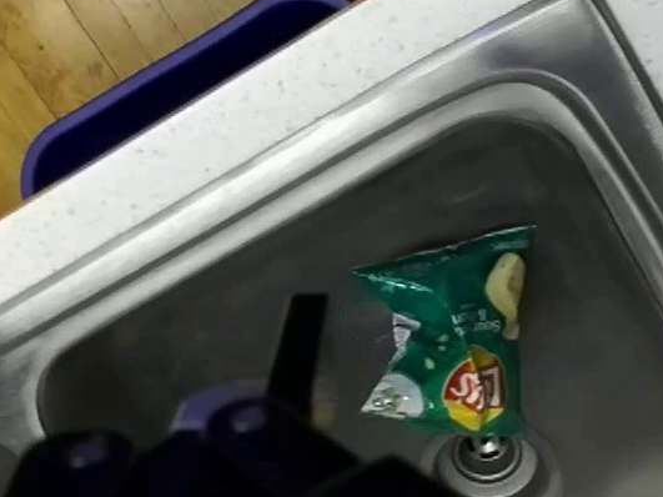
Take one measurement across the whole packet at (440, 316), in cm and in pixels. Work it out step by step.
True span ≈ 12.0 cm
Opposite edges: (433, 429), (445, 246)
Apparent span = √((445 - 433)² + (429 - 246)²) = 183 px
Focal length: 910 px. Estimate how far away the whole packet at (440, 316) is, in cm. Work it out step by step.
Distance = focal length · true span / apparent span = 910 · 12.0 / 183 = 59.7 cm
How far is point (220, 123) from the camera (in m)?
0.479
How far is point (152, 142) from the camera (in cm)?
48.3
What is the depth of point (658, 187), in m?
0.482
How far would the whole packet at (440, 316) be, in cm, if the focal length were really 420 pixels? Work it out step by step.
Distance = focal length · true span / apparent span = 420 · 12.0 / 183 = 27.5 cm
